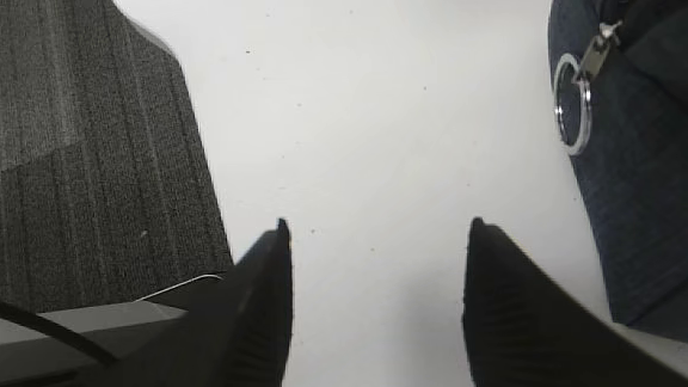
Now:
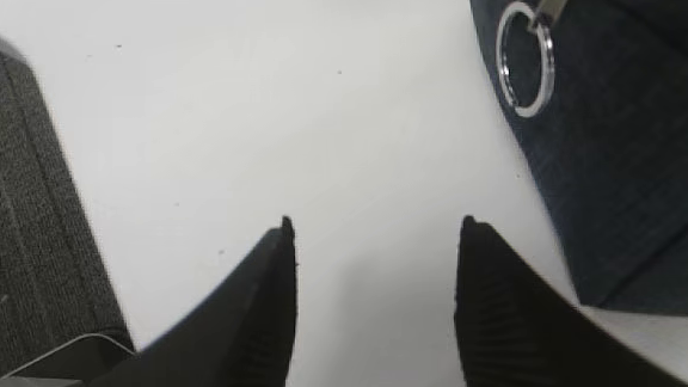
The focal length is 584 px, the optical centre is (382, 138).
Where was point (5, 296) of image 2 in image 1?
[144, 232]
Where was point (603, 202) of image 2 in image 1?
[633, 236]
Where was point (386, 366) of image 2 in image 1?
[430, 347]
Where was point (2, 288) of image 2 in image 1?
[143, 225]
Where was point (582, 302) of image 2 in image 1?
[614, 320]
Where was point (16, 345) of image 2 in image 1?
[149, 276]
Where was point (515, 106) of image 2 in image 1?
[564, 141]
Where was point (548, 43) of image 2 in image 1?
[587, 95]
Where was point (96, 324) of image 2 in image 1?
[215, 267]
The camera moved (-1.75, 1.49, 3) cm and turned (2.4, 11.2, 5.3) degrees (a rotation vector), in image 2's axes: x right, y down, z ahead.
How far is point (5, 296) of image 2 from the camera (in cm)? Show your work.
Same point in image 1: (144, 232)
Lens distortion: small
With the camera's turn undone = (144, 232) rotated by (-2.4, -11.2, -5.3) degrees = (7, 299)
Disparity in y = 299 − 296 = 3 px, too small to triangulate
Estimated depth ≈ 98.5 cm
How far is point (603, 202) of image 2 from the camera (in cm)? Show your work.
Same point in image 1: (633, 236)
Lens distortion: small
With the camera's turn undone = (633, 236) rotated by (-2.4, -11.2, -5.3) degrees = (517, 237)
Disparity in x = 517 − 603 = -86 px
Pixels from centre = 517 − 382 = 135 px
Depth = (focal length × move right − pixels from centre × move ahead) ÷ disparity = (584 × (-1.75) − 135 × 3) ÷ (-86) = (-1022 − 405) ÷ (-86) = -1427 ÷ (-86) = 16.6 cm
